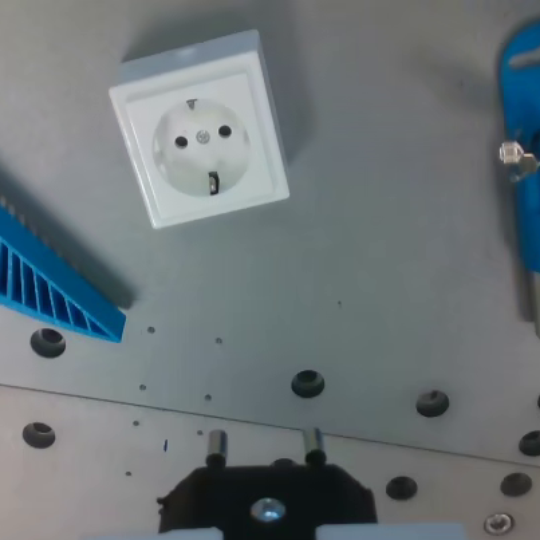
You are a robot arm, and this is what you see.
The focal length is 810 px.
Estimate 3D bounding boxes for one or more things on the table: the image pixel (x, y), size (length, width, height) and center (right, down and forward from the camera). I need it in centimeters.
- white power socket: [200, 129]; [6.2, 5.9, 5.2]; [-2.7, -6.1, 34.6] cm

